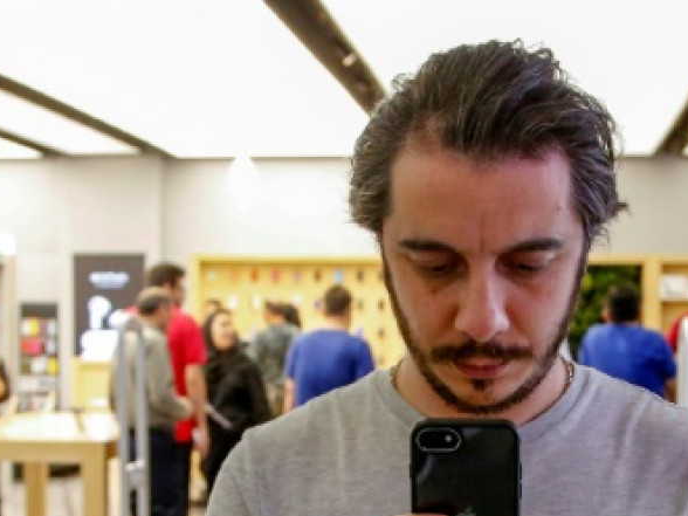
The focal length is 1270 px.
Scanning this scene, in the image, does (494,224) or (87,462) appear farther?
(87,462)

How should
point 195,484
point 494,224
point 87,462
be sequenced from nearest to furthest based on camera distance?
point 494,224
point 87,462
point 195,484

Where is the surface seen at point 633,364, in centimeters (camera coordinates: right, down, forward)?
(131, 48, 574)

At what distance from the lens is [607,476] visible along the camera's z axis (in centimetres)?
112

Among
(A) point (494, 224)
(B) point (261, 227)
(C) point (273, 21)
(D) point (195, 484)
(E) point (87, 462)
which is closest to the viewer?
(A) point (494, 224)

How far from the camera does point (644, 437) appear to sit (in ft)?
3.75

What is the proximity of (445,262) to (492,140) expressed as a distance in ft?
0.35

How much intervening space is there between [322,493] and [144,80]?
28.1 feet

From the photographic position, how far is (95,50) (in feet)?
27.7

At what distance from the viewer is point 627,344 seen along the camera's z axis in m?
5.80

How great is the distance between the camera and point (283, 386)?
9.04 metres

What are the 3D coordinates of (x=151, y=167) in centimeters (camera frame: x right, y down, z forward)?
(-208, -97, 1371)

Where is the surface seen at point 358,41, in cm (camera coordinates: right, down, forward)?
(9, -140, 834)

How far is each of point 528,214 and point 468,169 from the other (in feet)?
0.20

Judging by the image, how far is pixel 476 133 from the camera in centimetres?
104

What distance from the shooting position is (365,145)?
1140mm

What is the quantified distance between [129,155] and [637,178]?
17.8ft

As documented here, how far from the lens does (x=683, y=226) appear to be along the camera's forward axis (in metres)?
13.4

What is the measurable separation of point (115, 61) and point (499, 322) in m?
8.06

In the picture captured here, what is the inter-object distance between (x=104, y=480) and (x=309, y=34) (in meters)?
3.20

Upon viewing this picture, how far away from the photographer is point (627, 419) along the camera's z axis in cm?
116

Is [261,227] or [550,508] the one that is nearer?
[550,508]

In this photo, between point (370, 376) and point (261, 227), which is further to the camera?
point (261, 227)
